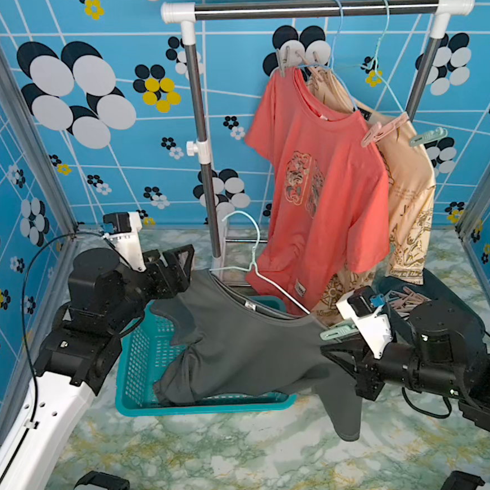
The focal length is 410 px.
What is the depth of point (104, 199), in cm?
119.4
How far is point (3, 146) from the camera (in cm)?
94.2
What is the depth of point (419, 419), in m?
0.875
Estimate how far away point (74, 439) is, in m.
0.851
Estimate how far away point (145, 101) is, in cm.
97.2
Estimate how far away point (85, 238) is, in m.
1.217
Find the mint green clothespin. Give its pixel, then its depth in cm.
(422, 139), 62.2 cm
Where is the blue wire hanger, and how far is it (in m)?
(350, 94), 0.772 m
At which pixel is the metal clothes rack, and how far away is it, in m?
(200, 149), 0.826 m
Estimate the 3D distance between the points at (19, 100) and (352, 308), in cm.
87.7
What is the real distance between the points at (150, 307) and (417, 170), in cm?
60.1
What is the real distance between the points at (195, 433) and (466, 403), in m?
0.559
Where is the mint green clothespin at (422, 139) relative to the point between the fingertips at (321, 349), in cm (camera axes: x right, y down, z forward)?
14.7, -32.2, -2.2
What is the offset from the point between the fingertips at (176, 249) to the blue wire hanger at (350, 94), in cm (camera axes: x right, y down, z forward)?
31.7, -29.3, 6.4
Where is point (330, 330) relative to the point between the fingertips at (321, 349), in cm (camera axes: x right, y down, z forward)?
0.7, -3.5, -3.0
